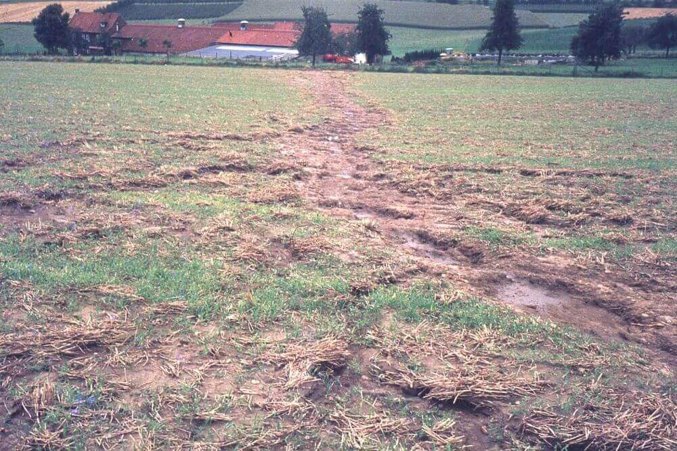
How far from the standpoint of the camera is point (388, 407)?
3.63 m

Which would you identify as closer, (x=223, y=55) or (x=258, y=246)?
(x=258, y=246)

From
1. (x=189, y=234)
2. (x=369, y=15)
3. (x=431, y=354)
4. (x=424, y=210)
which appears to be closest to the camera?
(x=431, y=354)

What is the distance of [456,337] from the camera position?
4469mm

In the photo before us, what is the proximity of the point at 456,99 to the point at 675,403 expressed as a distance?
26.6 meters

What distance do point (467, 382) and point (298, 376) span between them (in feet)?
4.54

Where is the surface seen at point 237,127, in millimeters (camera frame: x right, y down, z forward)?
(-3316, -3205, 15438)

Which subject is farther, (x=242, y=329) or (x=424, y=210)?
(x=424, y=210)

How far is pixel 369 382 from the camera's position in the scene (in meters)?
3.88

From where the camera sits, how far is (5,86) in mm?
25406

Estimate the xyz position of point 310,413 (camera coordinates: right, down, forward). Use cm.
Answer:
(-21, 140, 352)

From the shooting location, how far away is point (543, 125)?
18516mm

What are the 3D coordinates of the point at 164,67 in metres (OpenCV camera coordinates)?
(-18.12, -16.49, 49.16)

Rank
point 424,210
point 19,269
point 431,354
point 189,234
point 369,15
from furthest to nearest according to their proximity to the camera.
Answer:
point 369,15, point 424,210, point 189,234, point 19,269, point 431,354

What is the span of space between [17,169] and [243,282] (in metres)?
6.99

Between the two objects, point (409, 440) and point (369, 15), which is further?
point (369, 15)

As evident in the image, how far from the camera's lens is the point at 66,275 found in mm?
5238

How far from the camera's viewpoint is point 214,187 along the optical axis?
903 centimetres

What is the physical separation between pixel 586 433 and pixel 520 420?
17.5 inches

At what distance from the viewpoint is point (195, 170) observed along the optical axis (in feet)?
32.9

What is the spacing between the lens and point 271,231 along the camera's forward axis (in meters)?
6.85

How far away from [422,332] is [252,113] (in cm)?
1587

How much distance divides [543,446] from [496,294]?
7.63 feet
